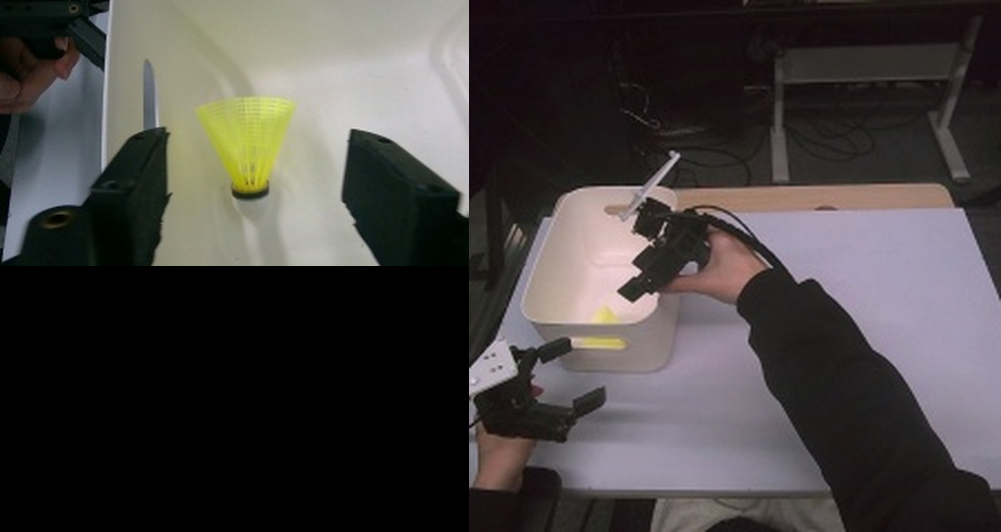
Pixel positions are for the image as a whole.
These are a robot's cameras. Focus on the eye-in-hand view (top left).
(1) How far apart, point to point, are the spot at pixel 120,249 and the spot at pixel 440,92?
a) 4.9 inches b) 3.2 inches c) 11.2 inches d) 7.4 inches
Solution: c)
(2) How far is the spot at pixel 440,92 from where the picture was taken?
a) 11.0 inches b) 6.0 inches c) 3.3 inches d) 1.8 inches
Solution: a)
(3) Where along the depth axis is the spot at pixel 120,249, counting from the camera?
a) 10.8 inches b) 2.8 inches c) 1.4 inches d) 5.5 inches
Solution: b)
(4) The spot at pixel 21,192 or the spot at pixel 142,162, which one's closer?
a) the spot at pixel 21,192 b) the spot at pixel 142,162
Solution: b)
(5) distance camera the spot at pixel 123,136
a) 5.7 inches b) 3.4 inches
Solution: a)
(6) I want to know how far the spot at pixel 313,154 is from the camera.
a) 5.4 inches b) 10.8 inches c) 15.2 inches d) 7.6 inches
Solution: b)
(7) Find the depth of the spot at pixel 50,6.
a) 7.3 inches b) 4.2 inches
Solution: a)
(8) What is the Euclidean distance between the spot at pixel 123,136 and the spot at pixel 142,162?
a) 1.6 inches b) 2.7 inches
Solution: b)
